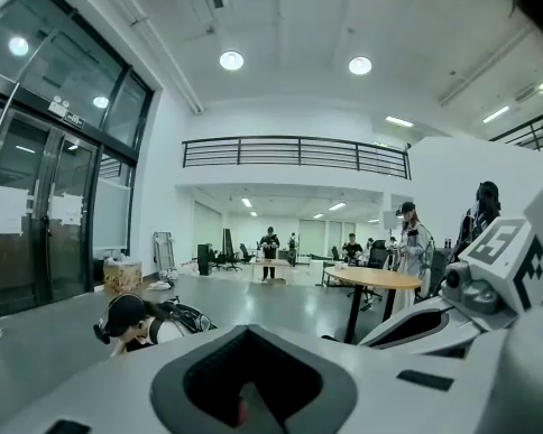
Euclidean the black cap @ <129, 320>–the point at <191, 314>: 0.45 m
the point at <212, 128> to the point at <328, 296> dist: 5.10 m
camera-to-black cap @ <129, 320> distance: 0.50 m
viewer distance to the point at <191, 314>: 0.89 m
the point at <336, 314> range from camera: 2.25 m
